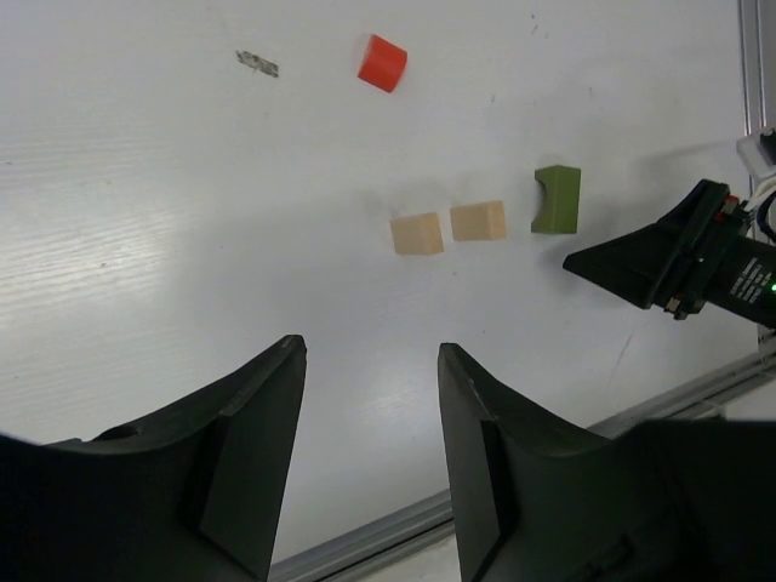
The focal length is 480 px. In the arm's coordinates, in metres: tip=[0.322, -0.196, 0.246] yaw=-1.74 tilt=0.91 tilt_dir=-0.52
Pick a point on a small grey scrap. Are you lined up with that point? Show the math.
Small grey scrap: at (258, 62)
Spot straight below the gripper: (259, 304)
Offset right in the picture ~ -0.001 m
Offset up in the picture ~ 0.179 m
Picture right, in the arm's axes = (cos(yaw), sin(yaw)) = (cos(-1.74), sin(-1.74)) = (-0.168, -0.986)
Picture up, in the arm's axes = (-sin(yaw), cos(yaw)) = (0.986, -0.168)
Move = offset right * picture right + offset up * picture up = -0.001 * (-0.168, -0.986) + 0.179 * (0.986, -0.168) = (0.177, -0.029) m
Target = tip + move = (0.322, -0.196) + (0.177, -0.029) = (0.499, -0.225) m
Distance to move = sqrt(0.177**2 + (-0.029)**2) = 0.179 m
Lined up (within 0.02 m)? 0.179 >= 0.02, so no
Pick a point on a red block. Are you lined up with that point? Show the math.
Red block: at (381, 62)
Spot straight below the gripper: (259, 304)
Offset right in the picture ~ 0.090 m
Offset up in the picture ~ 0.188 m
Picture right, in the arm's axes = (cos(yaw), sin(yaw)) = (cos(-1.74), sin(-1.74)) = (-0.168, -0.986)
Picture up, in the arm's axes = (-sin(yaw), cos(yaw)) = (0.986, -0.168)
Move = offset right * picture right + offset up * picture up = 0.090 * (-0.168, -0.986) + 0.188 * (0.986, -0.168) = (0.170, -0.120) m
Target = tip + move = (0.322, -0.196) + (0.170, -0.120) = (0.492, -0.316) m
Distance to move = sqrt(0.170**2 + (-0.120)**2) = 0.208 m
Lined up (within 0.02 m)? 0.208 >= 0.02, so no
